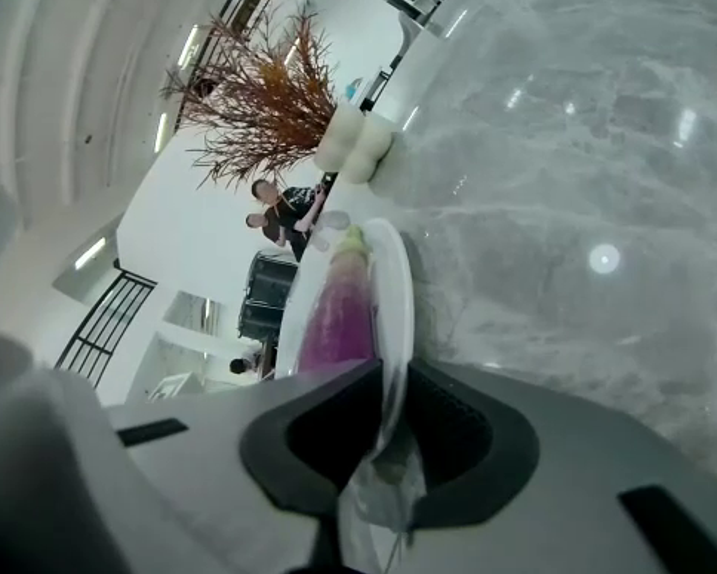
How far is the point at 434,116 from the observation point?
17.1 cm

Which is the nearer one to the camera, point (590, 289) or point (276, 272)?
point (590, 289)

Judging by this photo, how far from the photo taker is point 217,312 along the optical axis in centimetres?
492.2

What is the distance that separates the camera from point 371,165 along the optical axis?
28.1 cm

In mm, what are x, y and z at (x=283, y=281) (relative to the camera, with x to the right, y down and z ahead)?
(-1152, -77, 3441)

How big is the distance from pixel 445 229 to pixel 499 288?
0.186ft

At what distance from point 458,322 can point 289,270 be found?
3.638 m

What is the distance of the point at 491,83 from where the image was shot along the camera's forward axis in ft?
0.343

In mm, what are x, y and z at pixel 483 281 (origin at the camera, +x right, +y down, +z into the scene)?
(57, -2, 93)

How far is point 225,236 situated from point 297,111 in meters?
3.818

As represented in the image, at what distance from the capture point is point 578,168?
2.14 inches

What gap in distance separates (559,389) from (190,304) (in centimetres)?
560.5

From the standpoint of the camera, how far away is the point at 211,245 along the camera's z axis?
11.333 ft

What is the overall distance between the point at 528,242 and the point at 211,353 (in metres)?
4.847

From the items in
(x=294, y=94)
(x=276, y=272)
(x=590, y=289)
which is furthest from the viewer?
(x=276, y=272)

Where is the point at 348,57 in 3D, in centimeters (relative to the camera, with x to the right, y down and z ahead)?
(-37.5, -442.0, 306.8)

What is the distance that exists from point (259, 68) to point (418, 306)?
1.005ft

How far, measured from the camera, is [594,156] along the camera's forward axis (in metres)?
0.048

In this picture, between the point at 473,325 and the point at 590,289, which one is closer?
the point at 590,289

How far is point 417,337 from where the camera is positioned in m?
0.119

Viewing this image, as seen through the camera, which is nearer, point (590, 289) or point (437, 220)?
point (590, 289)

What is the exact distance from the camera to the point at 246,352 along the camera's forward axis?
13.158ft

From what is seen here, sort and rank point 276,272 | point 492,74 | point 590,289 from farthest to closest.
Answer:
point 276,272
point 492,74
point 590,289
